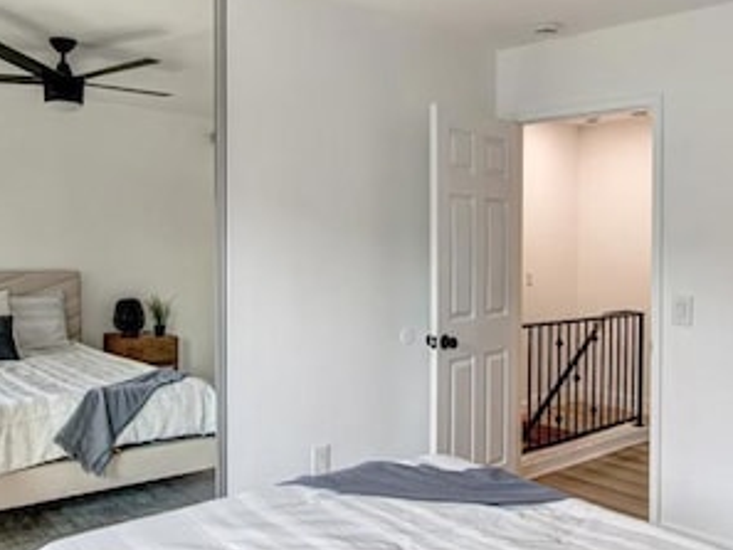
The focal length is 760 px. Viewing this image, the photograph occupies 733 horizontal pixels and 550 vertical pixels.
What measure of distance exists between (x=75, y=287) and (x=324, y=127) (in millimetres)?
1350

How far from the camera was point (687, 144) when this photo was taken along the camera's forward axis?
362cm

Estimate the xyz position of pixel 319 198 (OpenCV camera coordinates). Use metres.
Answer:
(-0.22, -0.35, 3.41)

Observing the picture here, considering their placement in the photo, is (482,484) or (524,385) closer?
(482,484)

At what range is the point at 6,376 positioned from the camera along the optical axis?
99.2 inches

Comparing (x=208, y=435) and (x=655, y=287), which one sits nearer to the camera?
(x=208, y=435)

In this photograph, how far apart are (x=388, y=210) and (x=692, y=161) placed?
4.59ft

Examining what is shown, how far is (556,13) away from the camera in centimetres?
360

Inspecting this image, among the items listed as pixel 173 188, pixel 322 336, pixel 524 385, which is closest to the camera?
pixel 173 188

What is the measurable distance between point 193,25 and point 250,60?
0.92ft

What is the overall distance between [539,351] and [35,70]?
4389mm

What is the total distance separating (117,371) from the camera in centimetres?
281

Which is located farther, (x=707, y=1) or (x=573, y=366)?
(x=573, y=366)

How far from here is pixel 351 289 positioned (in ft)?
11.7

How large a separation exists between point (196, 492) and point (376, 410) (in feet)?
3.26

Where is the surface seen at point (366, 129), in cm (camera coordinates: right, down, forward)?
(-1, -70, 361)

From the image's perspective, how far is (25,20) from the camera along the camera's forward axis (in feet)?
8.26

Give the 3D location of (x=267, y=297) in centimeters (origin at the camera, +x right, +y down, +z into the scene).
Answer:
(-43, 9, 322)

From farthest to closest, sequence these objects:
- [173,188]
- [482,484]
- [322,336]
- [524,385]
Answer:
[524,385], [322,336], [173,188], [482,484]

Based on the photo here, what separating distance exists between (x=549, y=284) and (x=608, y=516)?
16.2 feet

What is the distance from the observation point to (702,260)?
3.59 m

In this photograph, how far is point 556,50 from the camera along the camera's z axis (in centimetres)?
408

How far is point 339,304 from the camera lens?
3.50m
